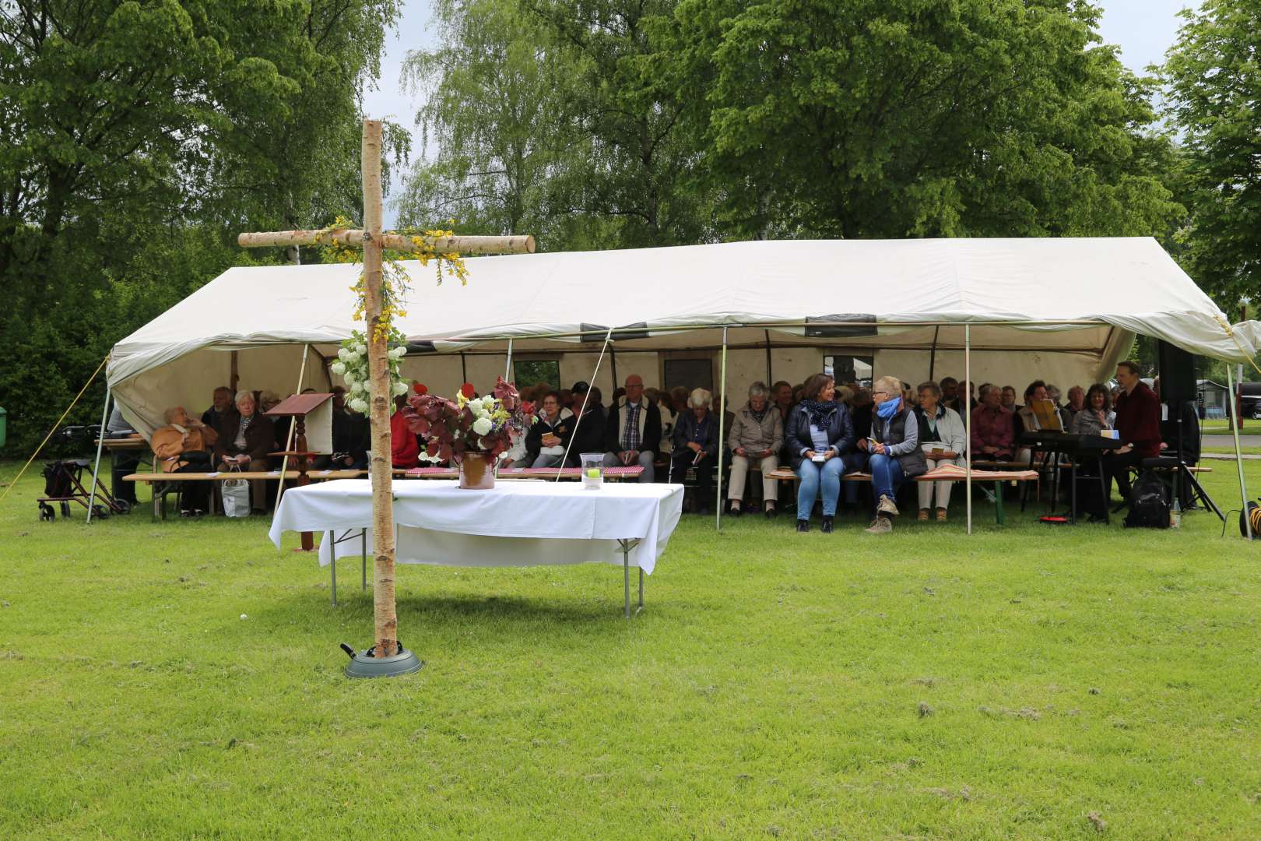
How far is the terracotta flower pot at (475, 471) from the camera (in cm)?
612.1
